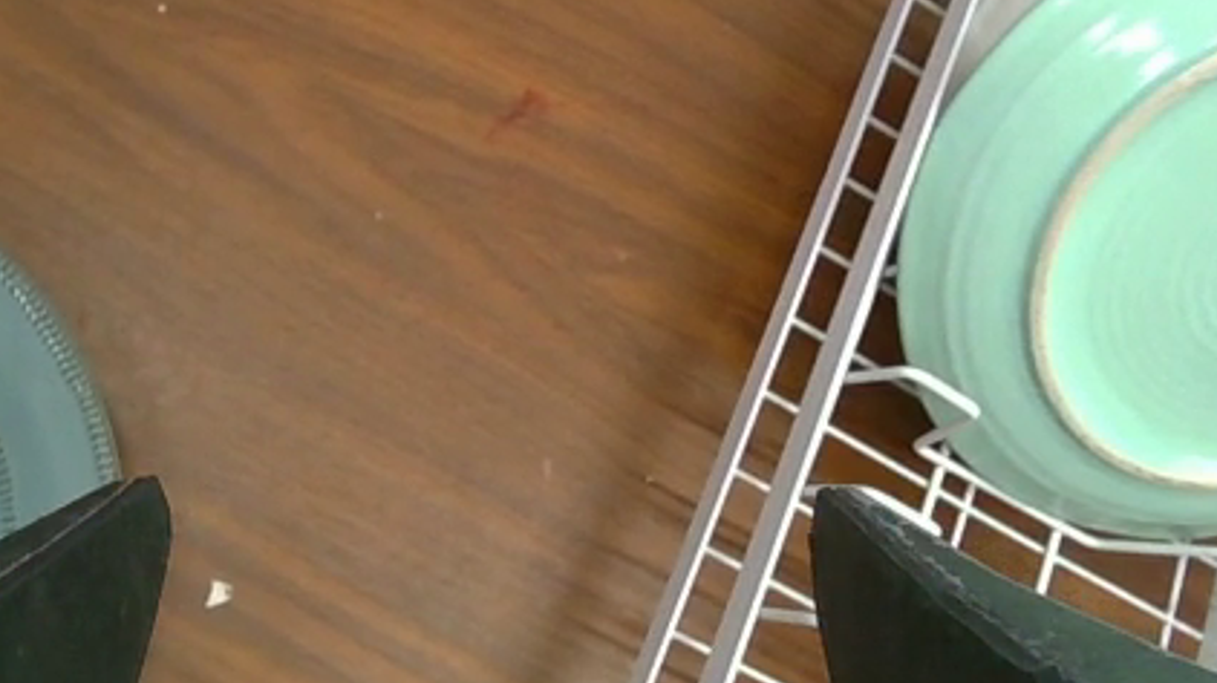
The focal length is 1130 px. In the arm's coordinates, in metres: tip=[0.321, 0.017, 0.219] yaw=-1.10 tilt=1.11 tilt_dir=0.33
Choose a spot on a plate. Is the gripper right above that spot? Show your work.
Plate: at (1178, 249)
Spot straight below the gripper: (328, 576)
Gap right in the image ≈ 0.207 m
Gap up in the image ≈ 0.082 m
Image right, in the arm's axes = (cos(yaw), sin(yaw)) = (cos(-1.10), sin(-1.10)) = (0.454, -0.891)
Image up, in the arm's axes = (-sin(yaw), cos(yaw)) = (0.891, 0.454)
Move = gap right × image right + gap up × image up = 0.207 × (0.454, -0.891) + 0.082 × (0.891, 0.454) = (0.167, -0.147) m
New position = tip + move = (0.321, 0.017) + (0.167, -0.147) = (0.488, -0.130) m
Distance to move = √(0.167² + (-0.147)²) = 0.222 m
Lined up (within 0.02 m)? 0.222 ≥ 0.02, so no
